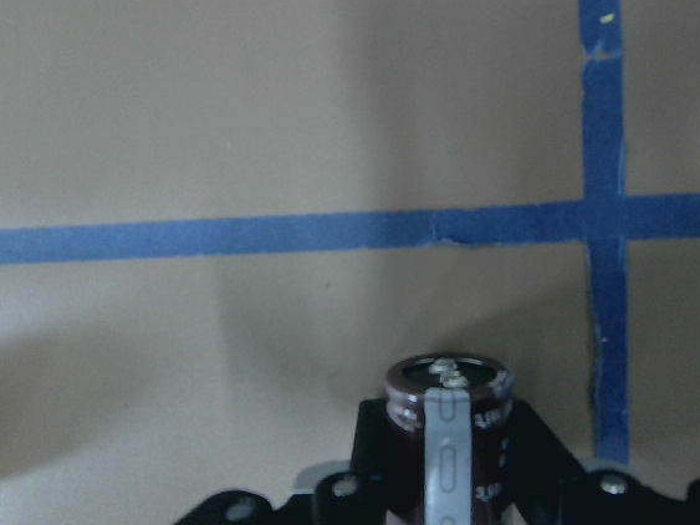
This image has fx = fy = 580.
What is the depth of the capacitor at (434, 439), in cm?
13.3
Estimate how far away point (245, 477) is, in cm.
16.0
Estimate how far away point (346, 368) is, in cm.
15.4
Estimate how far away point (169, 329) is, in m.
0.16
